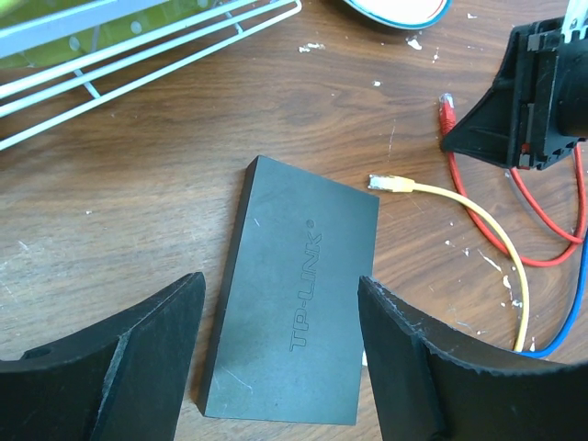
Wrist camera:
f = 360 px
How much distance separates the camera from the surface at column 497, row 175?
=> 37.9 cm
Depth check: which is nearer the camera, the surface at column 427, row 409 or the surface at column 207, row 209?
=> the surface at column 427, row 409
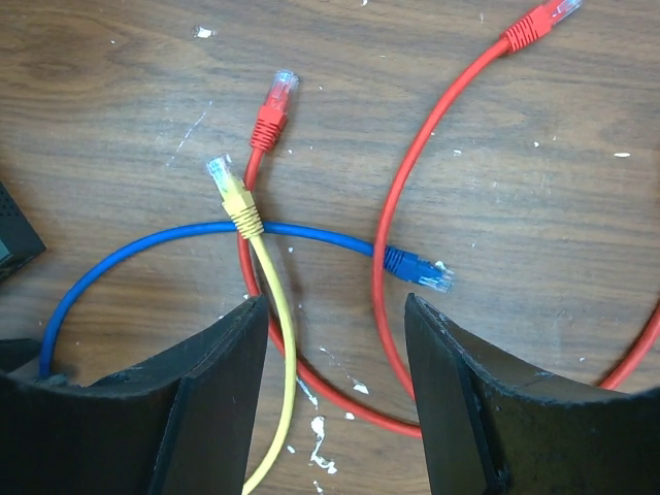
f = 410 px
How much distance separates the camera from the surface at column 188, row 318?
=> 23.9 cm
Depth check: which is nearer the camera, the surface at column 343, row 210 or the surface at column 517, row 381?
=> the surface at column 517, row 381
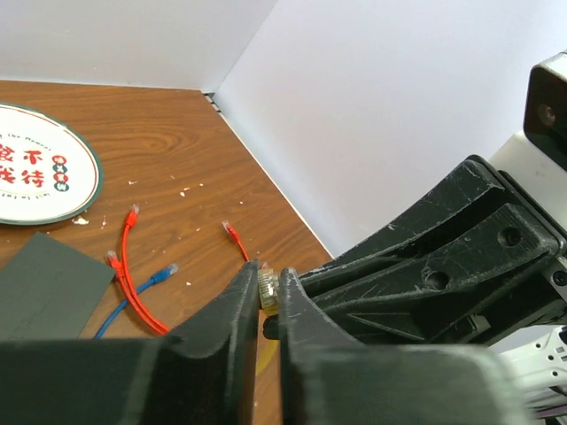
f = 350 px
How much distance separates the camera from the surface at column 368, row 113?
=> 75.5 cm
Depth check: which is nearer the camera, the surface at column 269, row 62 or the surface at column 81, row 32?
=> the surface at column 81, row 32
